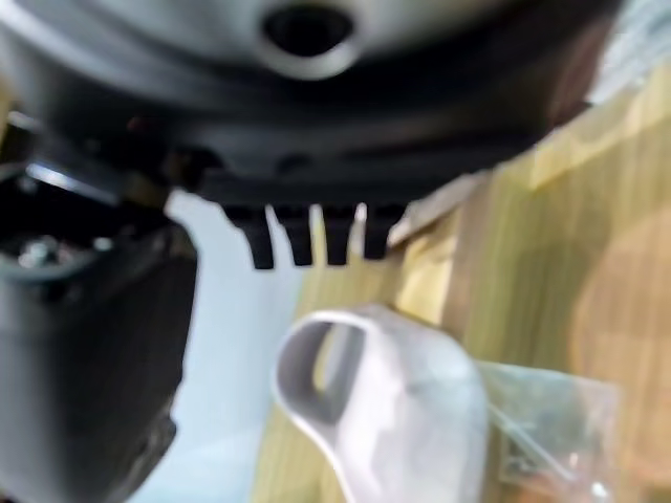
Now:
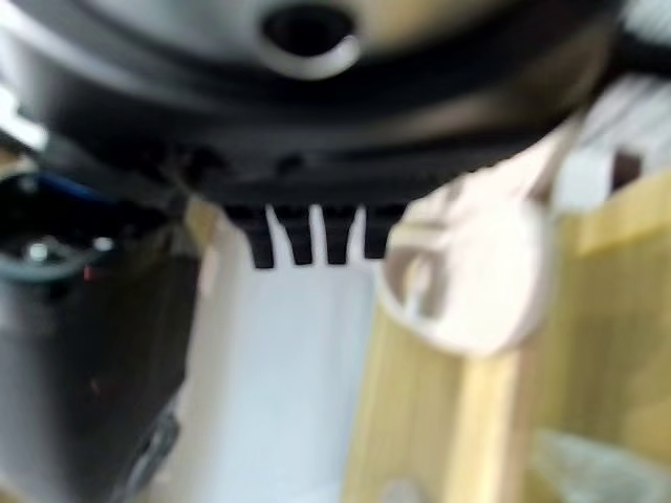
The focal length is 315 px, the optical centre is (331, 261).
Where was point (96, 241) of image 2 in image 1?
on the gripper
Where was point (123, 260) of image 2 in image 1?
on the gripper
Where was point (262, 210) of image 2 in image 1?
on the gripper
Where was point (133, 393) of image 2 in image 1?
on the gripper
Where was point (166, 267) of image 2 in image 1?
on the gripper
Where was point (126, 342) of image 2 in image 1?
on the gripper
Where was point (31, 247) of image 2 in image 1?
on the gripper
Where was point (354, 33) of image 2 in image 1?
on the gripper
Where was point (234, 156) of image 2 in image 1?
on the gripper
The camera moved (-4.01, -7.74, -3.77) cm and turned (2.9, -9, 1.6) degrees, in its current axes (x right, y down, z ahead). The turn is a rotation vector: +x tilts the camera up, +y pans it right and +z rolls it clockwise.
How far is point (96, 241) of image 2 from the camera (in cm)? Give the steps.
Same point in image 1: it moves with the camera, so can't triangulate
Estimated depth ≈ 6.0 cm
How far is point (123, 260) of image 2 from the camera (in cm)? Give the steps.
Same point in image 1: it moves with the camera, so can't triangulate
Estimated depth ≈ 6.3 cm
